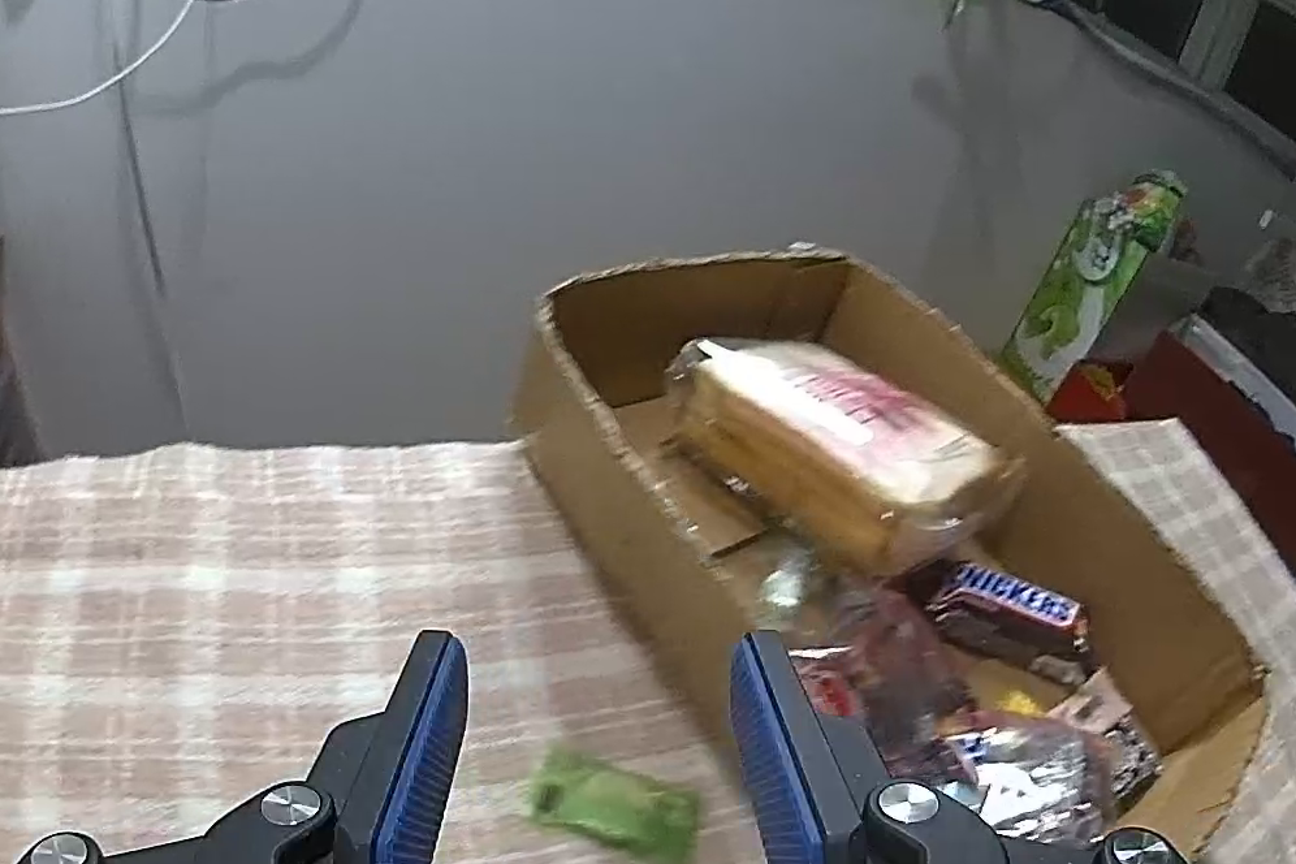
**Question:** Using clock directions with 12 straight ahead, is the cardboard box at (1175, 610) nearer 3 o'clock or 9 o'clock for someone behind the camera facing the same way?
a. 3 o'clock b. 9 o'clock
**Answer:** a.

**Question:** Sweeping sideways from the photo's centre, which direction gets you to the edge without ever passing the green carton at (1091, 284), right or left?
a. right b. left
**Answer:** b.

**Question:** If the image were flipped top to bottom before planning, on which side, left or right, would the green carton at (1091, 284) appear?
a. left b. right
**Answer:** b.

**Question:** If you cut the photo in half but wanted to keep the part of the cardboard box at (1175, 610), which half would you keep, right or left?
a. right b. left
**Answer:** a.

